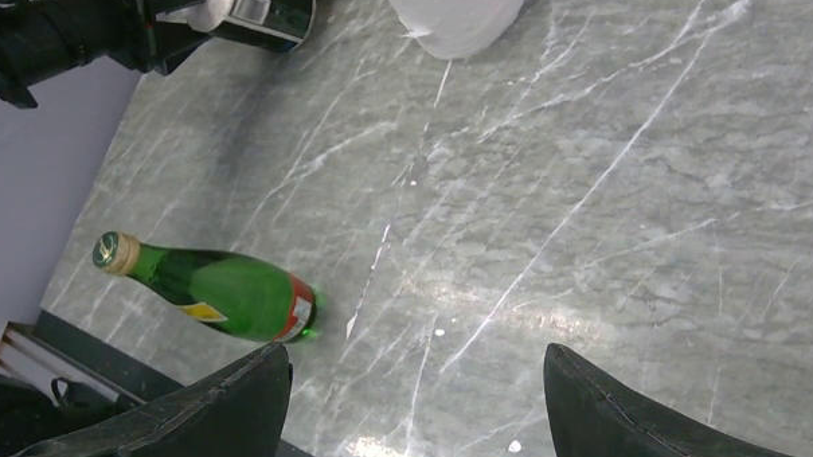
Q: Would 'it's to the left of the green bottle at <239, 295>' be a correct hint for locating the white roll at <454, 12> in this photo?
A: no
Q: Which of the white roll at <454, 12> or the green bottle at <239, 295> leaves more empty space between itself and the bottom of the image?
A: the white roll
Q: If objects were handed over in order from the top of the image to the bottom, which of the green bottle at <239, 295> or the white roll at <454, 12> would be handed over last?
A: the green bottle
Q: Using column numbers that increase to the right, is the column of the green bottle at <239, 295> the bigger number compared with the white roll at <454, 12>?
A: no
